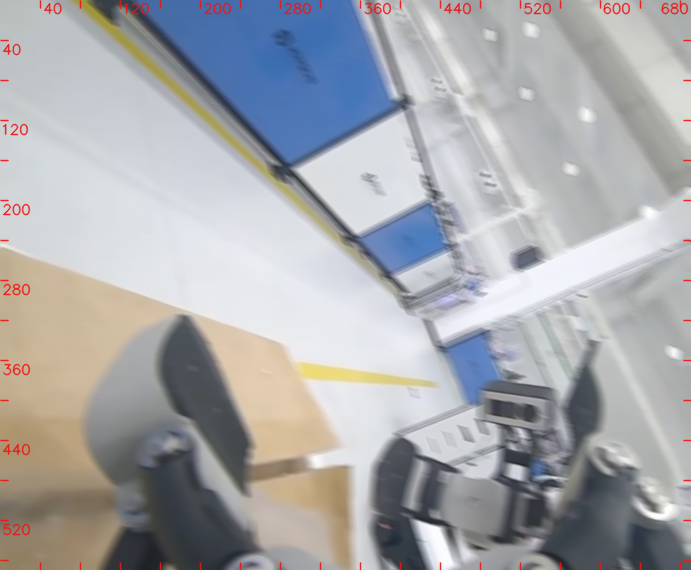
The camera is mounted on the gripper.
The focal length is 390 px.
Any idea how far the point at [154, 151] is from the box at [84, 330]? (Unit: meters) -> 1.85 m.
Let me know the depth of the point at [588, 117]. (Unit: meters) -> 5.36 m.
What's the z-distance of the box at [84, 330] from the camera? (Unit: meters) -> 0.20 m.
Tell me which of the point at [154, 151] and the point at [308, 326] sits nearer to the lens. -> The point at [154, 151].
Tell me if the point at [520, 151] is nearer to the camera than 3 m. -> No.
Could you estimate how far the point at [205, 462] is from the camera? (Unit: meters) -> 0.08 m.
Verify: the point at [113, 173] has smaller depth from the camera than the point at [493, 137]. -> Yes.
